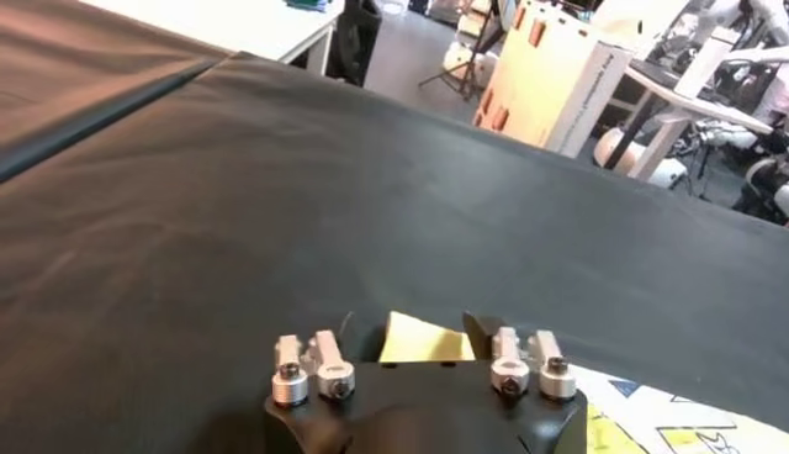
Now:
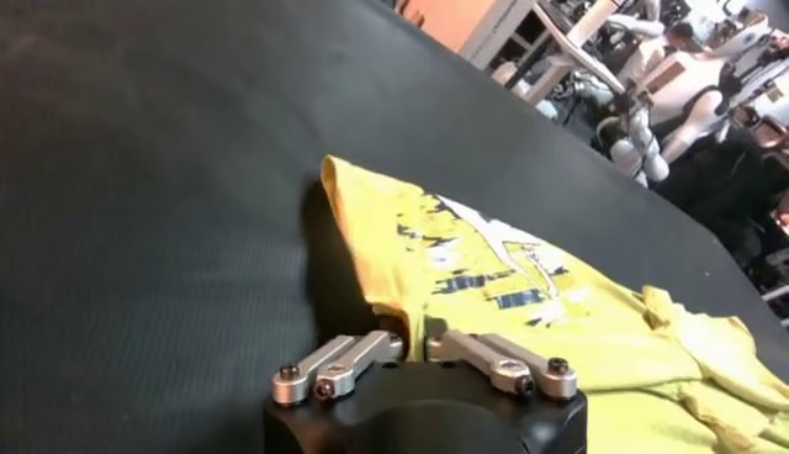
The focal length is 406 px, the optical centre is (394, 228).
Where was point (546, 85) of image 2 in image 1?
[663, 144]
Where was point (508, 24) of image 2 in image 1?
[599, 95]
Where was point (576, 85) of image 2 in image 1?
[702, 135]
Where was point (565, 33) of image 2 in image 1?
[671, 88]
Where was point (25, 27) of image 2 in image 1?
[72, 242]
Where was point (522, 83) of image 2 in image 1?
[633, 147]
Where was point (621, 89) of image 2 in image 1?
[766, 128]
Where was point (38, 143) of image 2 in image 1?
[38, 375]
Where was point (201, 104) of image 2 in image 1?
[232, 281]
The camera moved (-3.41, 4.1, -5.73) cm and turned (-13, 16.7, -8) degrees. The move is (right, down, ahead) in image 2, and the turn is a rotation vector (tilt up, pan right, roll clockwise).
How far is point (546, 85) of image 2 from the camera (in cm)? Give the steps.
Same point in image 1: (663, 144)
Lens distortion: small
Corrected for the turn = (663, 144) rotated by (13, -16.7, 8) degrees = (541, 89)
Parallax in x = 541 − 546 = -5 px, too small to triangulate
Depth by eye ≈ 158.4 cm
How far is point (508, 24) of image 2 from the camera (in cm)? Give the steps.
Same point in image 1: (599, 95)
Lens distortion: small
Corrected for the turn = (599, 95) rotated by (13, -16.7, 8) degrees = (500, 27)
Parallax in x = 500 − 508 = -8 px, too small to triangulate
Depth by eye ≈ 116.7 cm
